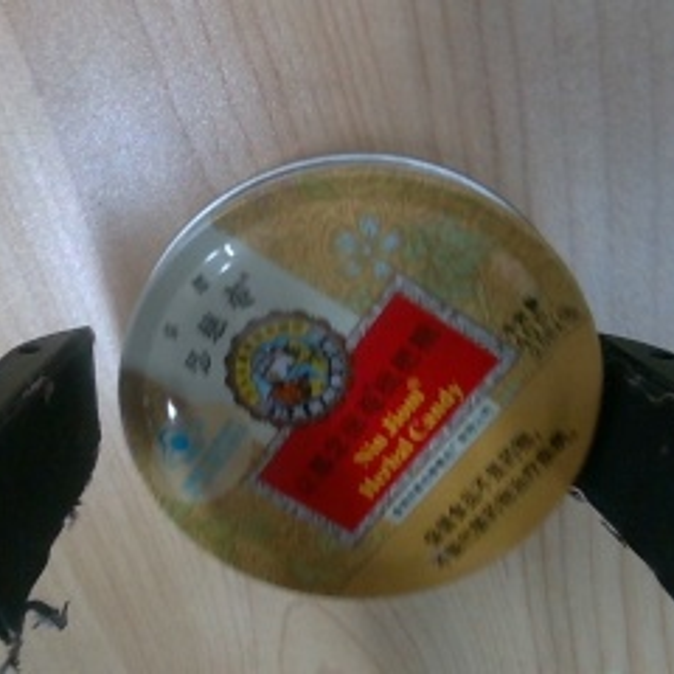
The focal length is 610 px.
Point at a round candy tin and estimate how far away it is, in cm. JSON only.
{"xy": [360, 372], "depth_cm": 7.9}
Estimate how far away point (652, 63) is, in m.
0.09
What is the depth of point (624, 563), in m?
0.12
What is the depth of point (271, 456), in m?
0.08
